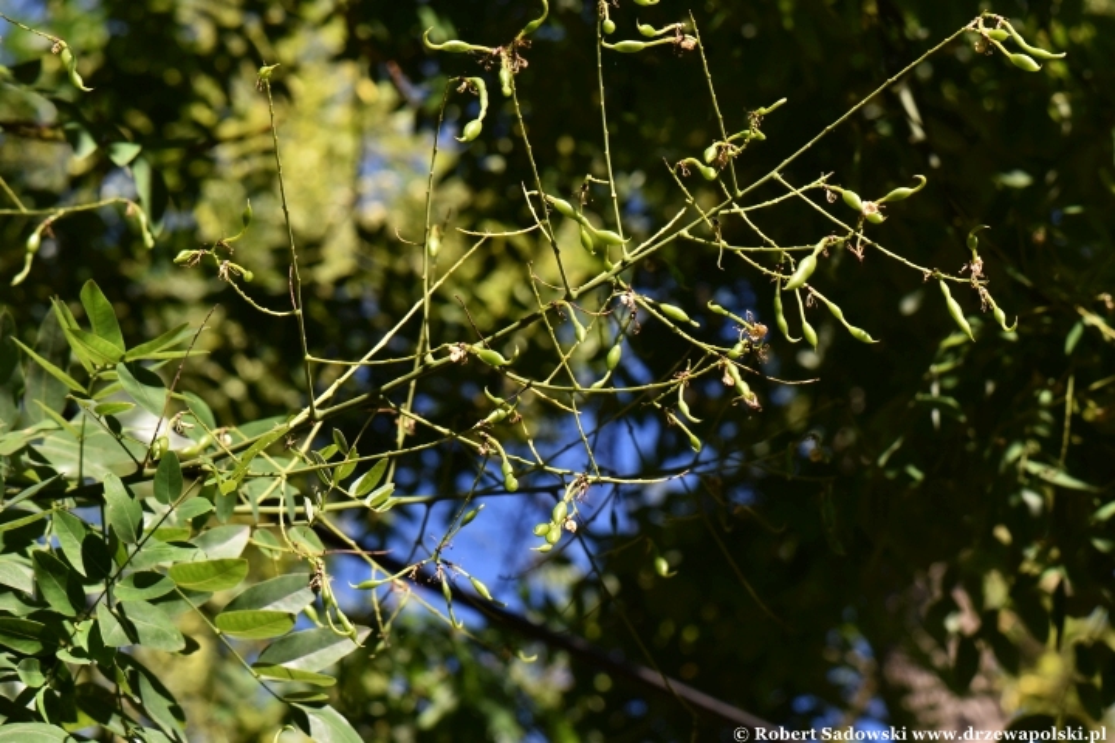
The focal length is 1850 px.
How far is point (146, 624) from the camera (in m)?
0.881
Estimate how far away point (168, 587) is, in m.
0.891
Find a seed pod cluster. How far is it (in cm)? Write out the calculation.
Pixel: (586, 226)
Endpoints: (545, 197), (621, 243)
Apparent size = √((621 − 545)² + (243 − 197)²) = 89 px
Physical size ≈ 4.0 cm
Distance = focal length × physical size ÷ apparent size = 1850 × 4.0 ÷ 89 = 83.1 cm
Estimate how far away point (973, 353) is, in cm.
124.4
